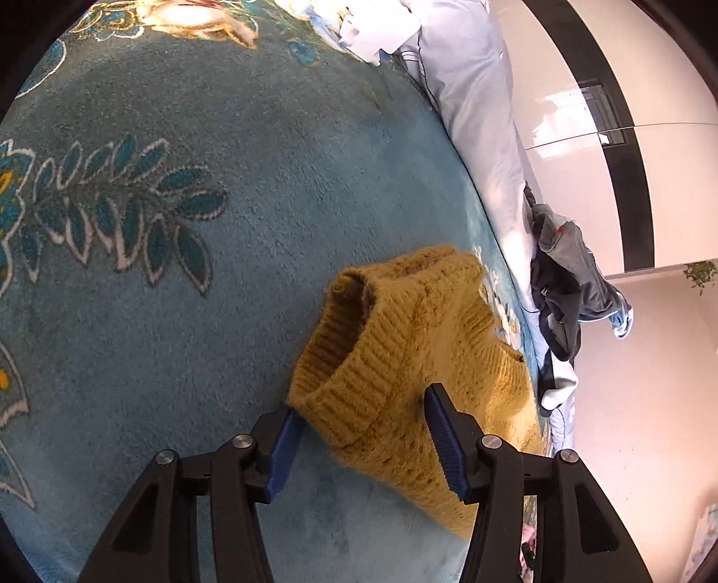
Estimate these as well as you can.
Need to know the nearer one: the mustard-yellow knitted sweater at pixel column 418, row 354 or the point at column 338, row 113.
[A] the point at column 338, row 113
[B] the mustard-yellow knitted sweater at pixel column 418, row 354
[B] the mustard-yellow knitted sweater at pixel column 418, row 354
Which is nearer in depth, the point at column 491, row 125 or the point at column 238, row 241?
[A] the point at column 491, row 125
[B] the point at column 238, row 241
[B] the point at column 238, row 241
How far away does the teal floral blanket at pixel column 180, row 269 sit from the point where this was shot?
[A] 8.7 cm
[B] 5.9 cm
[A] 8.7 cm
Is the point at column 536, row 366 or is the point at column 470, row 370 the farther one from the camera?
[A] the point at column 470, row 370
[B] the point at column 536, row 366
[B] the point at column 536, row 366
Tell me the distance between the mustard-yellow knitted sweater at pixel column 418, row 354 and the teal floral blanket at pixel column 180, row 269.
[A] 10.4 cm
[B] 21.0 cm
[A] 10.4 cm
